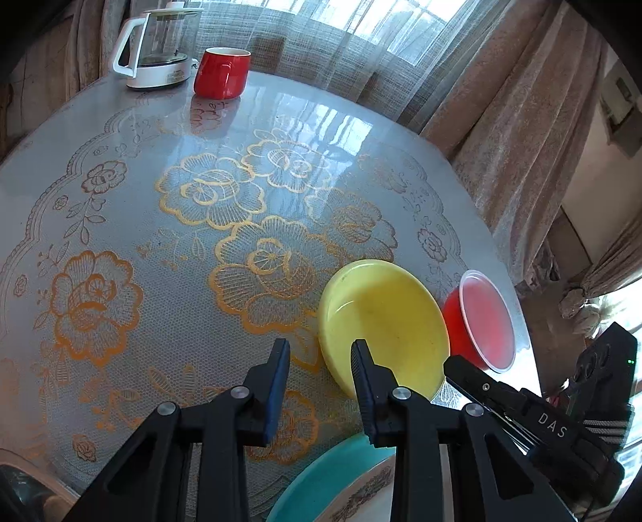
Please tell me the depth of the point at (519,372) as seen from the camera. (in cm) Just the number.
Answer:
28.3
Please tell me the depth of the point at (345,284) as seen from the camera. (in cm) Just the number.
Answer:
18.2
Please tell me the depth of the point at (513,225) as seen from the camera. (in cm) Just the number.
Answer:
87.0
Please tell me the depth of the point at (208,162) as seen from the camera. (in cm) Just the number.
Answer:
22.7
